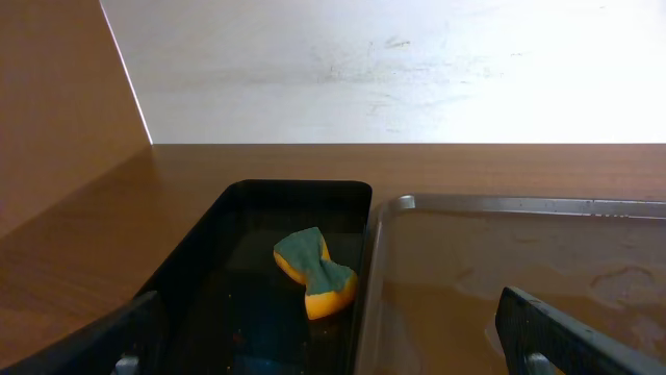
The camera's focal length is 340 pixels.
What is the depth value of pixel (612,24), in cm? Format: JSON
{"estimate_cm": 46.7}

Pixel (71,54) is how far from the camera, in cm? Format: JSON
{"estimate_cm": 54.0}

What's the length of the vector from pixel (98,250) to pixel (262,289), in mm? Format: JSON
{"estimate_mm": 235}

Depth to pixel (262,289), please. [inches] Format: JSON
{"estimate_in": 13.0}

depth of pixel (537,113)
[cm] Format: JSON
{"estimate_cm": 54.7}

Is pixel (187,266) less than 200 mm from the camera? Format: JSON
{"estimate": false}

